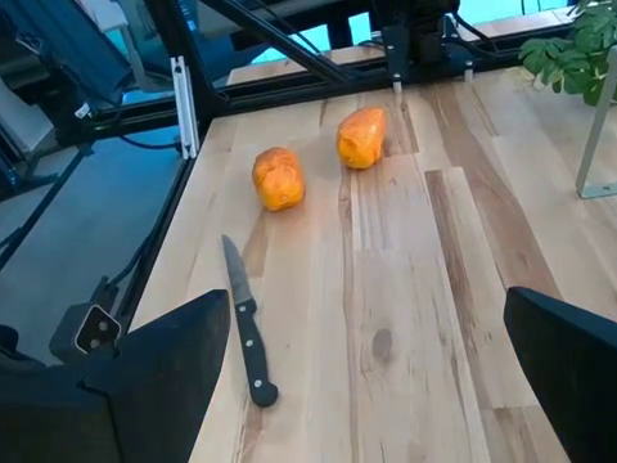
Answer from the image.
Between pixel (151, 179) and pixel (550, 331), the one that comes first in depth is pixel (550, 331).
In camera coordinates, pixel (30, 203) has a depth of 233.4 cm.
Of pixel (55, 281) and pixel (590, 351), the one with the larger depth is pixel (55, 281).
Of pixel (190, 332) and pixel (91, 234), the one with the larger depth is pixel (91, 234).
